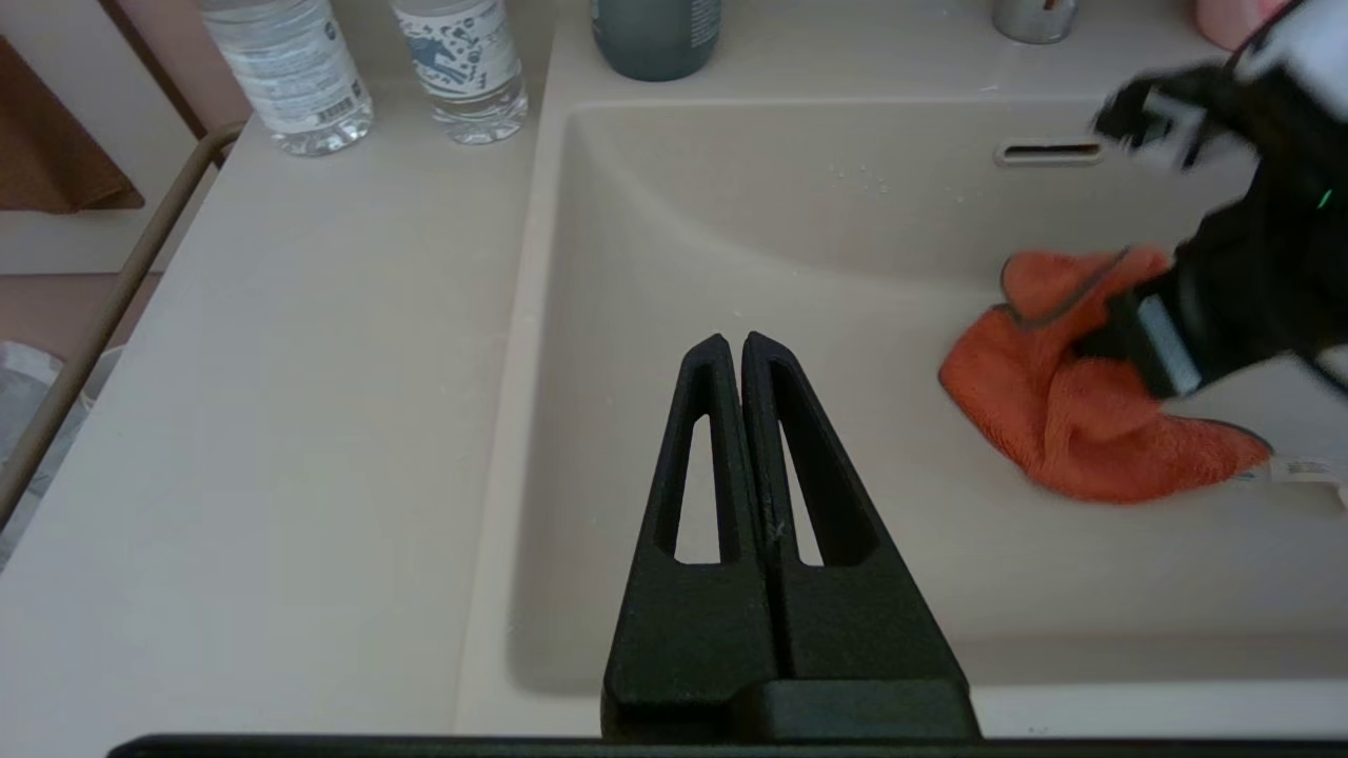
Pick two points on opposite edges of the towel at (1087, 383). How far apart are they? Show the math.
Actual span ≈ 15.7 cm
Edges: (1019, 254), (1149, 499)
Span in pixels = √((1149 - 1019)² + (499 - 254)²) = 277 px
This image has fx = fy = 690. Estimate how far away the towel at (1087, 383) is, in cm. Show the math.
Distance = focal length · actual span / span in pixels = 690 · 15.7 / 277 = 39.1 cm
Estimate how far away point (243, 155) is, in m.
0.457
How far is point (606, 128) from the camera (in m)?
0.402
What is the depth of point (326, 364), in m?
0.364
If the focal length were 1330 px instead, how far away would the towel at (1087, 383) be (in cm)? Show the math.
Distance = focal length · actual span / span in pixels = 1330 · 15.7 / 277 = 75.4 cm
